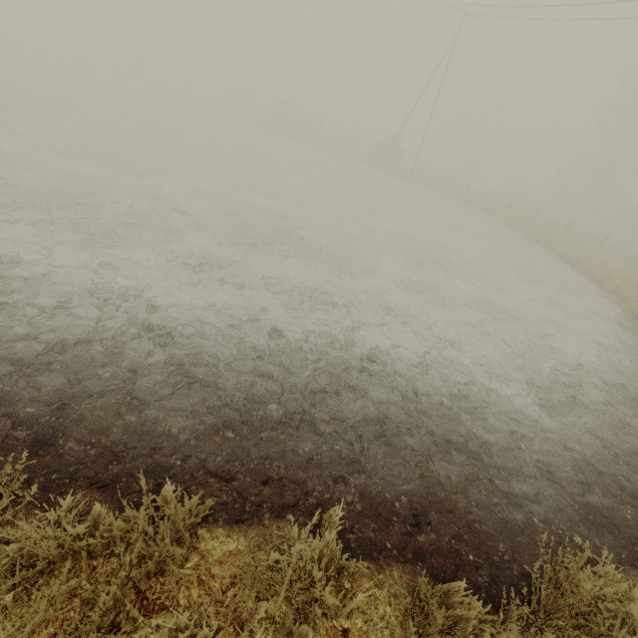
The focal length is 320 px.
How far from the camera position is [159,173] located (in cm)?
1137

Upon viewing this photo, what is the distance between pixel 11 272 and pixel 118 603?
4919 millimetres

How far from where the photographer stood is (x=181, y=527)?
7.46ft

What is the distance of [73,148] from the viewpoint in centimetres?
1143

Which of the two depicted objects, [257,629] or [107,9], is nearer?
[257,629]

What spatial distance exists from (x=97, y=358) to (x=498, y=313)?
8.67 m

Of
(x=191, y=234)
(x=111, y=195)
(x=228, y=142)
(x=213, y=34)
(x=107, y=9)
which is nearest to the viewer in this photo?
(x=191, y=234)

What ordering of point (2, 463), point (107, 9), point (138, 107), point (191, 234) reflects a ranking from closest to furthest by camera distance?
point (2, 463) → point (191, 234) → point (138, 107) → point (107, 9)

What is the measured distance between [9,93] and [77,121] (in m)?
6.45

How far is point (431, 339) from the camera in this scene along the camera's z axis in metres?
6.24

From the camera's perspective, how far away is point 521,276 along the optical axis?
12125 millimetres

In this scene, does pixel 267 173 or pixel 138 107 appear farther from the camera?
pixel 138 107

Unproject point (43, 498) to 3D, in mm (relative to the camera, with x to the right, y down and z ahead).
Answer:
(-2103, 1373, 2434)

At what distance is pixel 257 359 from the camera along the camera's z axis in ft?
14.6

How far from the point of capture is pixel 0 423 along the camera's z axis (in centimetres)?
283

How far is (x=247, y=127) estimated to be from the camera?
33.9 meters

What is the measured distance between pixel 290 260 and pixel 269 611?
6589 millimetres

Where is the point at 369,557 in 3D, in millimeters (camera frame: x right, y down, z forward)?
(421, 1998, 2670)

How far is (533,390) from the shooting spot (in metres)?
5.60

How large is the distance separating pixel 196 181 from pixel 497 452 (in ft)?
40.2

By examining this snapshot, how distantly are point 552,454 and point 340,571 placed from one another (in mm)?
3576

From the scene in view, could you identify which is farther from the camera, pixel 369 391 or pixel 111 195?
pixel 111 195
